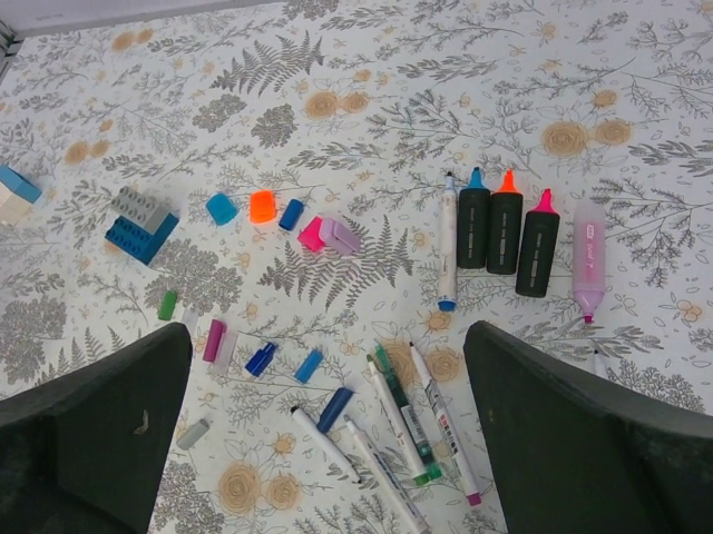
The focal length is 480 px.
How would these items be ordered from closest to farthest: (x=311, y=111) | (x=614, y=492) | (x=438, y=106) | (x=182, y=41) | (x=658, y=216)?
1. (x=614, y=492)
2. (x=658, y=216)
3. (x=438, y=106)
4. (x=311, y=111)
5. (x=182, y=41)

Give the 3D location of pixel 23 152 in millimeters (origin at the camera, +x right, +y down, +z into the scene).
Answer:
(-489, -168, 677)

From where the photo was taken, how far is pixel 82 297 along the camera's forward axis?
0.54m

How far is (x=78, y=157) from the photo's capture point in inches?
25.17

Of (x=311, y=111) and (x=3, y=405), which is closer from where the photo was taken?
(x=3, y=405)

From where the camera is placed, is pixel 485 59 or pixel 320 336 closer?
pixel 320 336

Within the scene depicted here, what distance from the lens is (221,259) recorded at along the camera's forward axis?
0.51 m

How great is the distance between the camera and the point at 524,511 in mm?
107

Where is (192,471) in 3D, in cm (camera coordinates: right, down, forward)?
(-15.0, 18.6, 42.7)

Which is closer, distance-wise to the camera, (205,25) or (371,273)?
(371,273)

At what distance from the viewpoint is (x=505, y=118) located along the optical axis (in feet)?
1.59

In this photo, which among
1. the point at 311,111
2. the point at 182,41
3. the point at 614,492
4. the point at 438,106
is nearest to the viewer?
the point at 614,492

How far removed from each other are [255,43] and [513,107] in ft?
1.14

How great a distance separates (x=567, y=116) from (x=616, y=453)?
460 mm

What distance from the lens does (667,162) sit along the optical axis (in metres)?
0.43

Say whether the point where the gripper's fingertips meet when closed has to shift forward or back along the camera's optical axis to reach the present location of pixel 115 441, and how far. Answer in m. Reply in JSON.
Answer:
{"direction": "back", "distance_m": 0.054}

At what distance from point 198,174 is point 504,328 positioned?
385 mm

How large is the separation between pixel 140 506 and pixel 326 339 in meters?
0.34

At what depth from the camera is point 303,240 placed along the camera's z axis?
0.48 meters

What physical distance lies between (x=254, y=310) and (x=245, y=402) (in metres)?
0.09

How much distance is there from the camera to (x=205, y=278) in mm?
505

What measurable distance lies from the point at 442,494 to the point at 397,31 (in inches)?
19.46

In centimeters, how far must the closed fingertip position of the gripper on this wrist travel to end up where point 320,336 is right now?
30.2

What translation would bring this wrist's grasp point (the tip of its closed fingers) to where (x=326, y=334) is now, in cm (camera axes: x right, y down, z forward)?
(-1.9, 4.2, 29.7)

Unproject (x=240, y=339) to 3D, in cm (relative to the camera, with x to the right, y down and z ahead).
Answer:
(-11.5, 7.1, 46.6)

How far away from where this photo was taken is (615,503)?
0.240 feet

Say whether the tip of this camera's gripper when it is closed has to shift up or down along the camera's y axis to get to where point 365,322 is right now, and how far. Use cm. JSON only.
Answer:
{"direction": "down", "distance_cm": 3.0}
